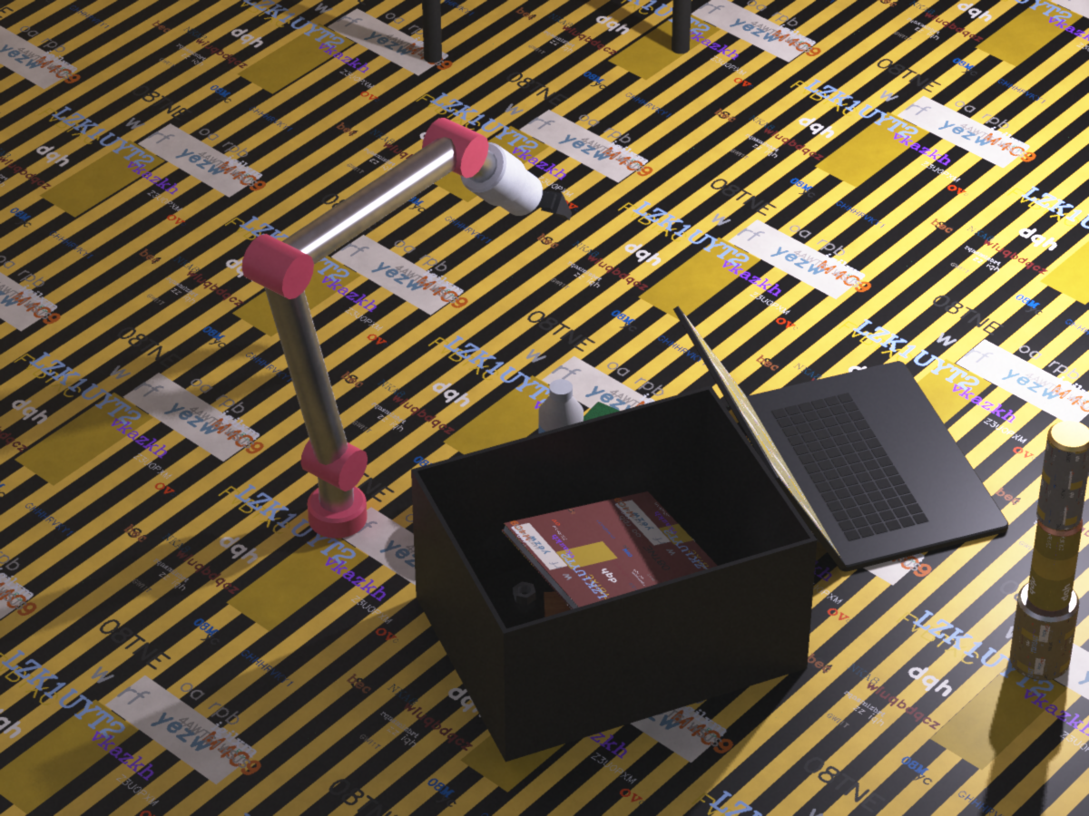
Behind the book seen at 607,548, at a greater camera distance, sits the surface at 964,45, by 1.0 m.
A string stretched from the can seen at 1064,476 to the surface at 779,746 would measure 0.5 m.
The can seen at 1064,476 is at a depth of 3.7 m.
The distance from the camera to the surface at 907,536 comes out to 4.1 m.
